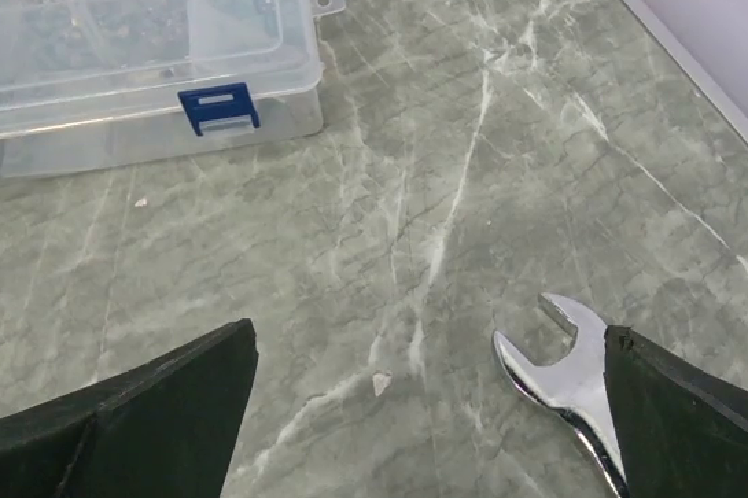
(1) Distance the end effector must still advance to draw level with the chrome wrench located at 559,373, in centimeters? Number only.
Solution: 2.7
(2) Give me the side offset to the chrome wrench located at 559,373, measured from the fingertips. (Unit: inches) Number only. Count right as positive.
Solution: +1.8
